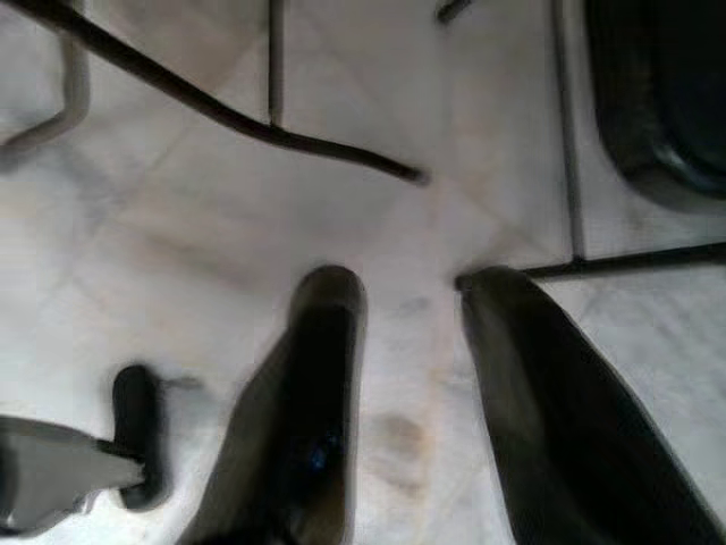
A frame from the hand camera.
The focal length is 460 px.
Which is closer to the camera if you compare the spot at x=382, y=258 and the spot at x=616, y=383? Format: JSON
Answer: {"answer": "spot at x=616, y=383"}
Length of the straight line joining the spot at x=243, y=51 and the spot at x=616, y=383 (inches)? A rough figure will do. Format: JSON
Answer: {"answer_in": 29}
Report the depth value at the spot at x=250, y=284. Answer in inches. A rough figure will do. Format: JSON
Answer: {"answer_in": 25}
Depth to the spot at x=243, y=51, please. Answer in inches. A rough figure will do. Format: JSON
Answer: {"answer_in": 27}
